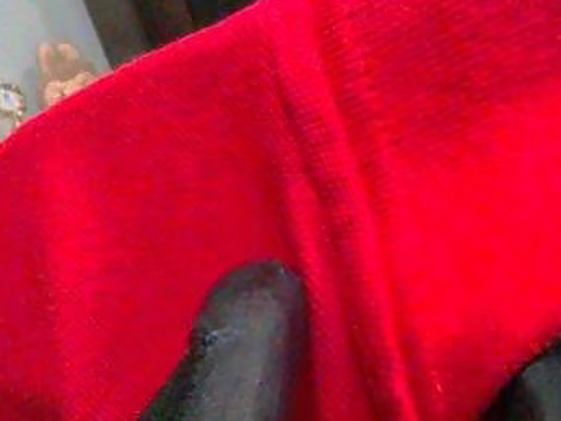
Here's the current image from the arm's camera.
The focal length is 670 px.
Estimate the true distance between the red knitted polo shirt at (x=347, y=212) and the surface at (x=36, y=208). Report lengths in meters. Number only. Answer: 0.067
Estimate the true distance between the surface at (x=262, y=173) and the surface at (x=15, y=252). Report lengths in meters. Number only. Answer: 0.059
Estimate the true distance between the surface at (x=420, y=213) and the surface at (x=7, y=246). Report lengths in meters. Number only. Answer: 0.086
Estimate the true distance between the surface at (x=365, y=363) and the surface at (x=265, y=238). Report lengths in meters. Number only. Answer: 0.026
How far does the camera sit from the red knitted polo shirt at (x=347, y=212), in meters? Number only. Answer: 0.087
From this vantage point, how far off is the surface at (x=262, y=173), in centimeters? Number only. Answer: 10.1
